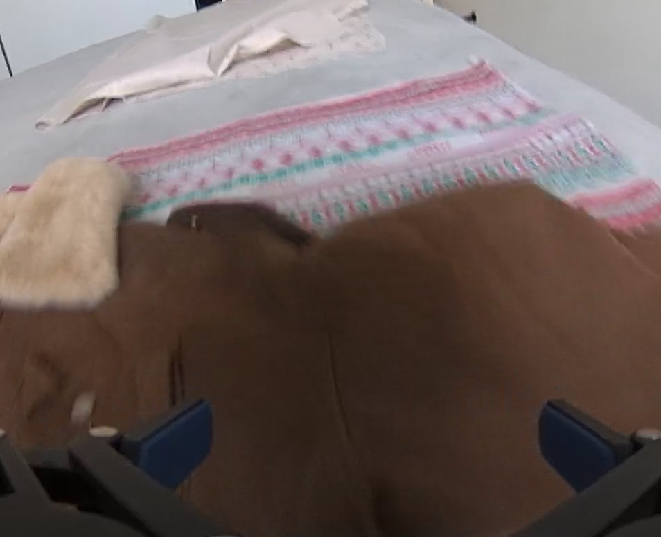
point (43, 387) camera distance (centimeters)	26
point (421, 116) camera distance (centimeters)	49
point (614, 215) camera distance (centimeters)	31
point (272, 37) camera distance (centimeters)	71
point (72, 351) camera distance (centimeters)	27
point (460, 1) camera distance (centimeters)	172
